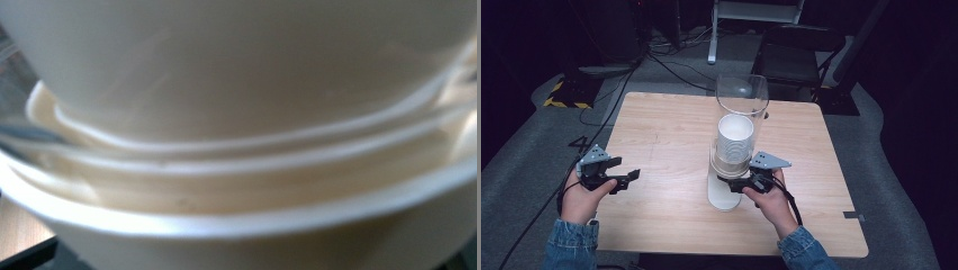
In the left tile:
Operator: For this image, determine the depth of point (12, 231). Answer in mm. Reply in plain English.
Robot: The distance between the camera and point (12, 231) comes out to 261 millimetres.
